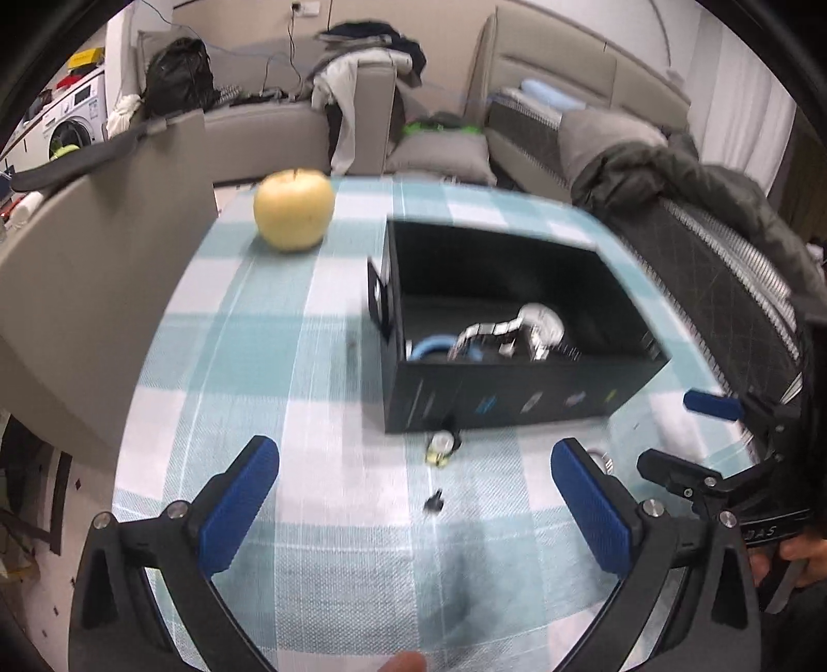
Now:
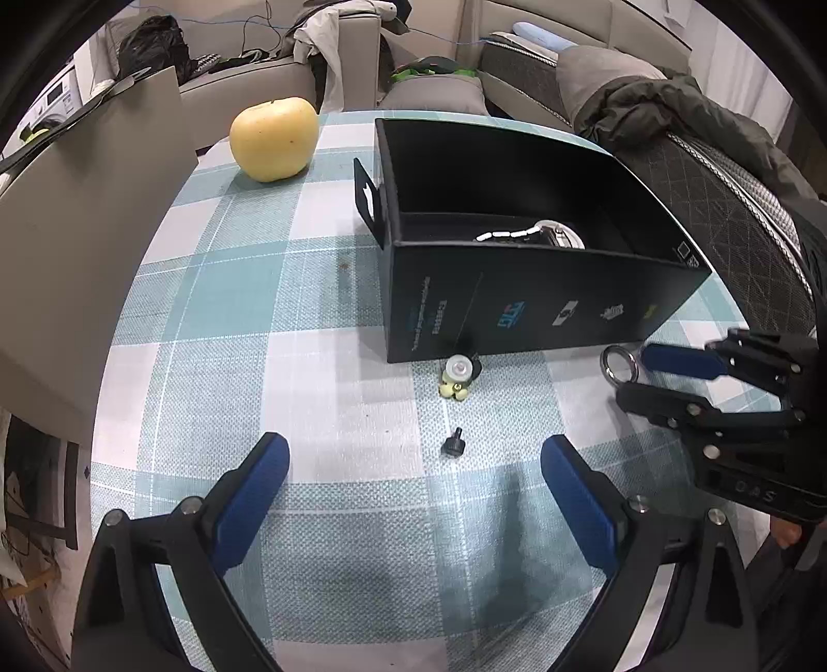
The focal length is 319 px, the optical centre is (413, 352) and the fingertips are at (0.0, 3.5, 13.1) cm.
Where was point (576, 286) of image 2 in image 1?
[542, 382]
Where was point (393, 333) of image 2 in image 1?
[391, 412]
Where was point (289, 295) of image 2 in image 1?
[304, 367]
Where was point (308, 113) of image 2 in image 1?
[326, 192]
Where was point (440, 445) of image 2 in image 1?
[423, 502]
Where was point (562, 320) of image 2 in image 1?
[529, 407]
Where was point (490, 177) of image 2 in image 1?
[484, 271]
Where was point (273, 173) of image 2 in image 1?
[291, 245]
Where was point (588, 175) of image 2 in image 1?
[572, 267]
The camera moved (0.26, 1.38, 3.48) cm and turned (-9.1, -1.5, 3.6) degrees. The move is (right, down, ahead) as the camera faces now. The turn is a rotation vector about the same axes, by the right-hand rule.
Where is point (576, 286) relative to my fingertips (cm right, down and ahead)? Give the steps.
Same point in image 1: (542, 382)
Lens distortion: too large to triangulate
Depth by eye: about 11.2 cm
Right of the camera: about 6.4 cm
Down from the camera: about -2.6 cm
Offset = (right, down, depth) - fingertips = (6.4, -2.6, 11.2) - (0.0, 3.5, 13.1) = (6.4, -6.1, -1.9) cm
Would the fingertips close on that exact spot? no
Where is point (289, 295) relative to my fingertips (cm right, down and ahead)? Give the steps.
Same point in image 1: (304, 367)
Lens distortion: too large to triangulate
Depth by eye: about 16.2 cm
Right of the camera: about -6.8 cm
Down from the camera: about -3.1 cm
Offset = (right, down, depth) - fingertips = (-6.8, -3.1, 16.2) - (0.0, 3.5, 13.1) = (-6.8, -6.6, 3.1) cm
Would the fingertips close on that exact spot? no
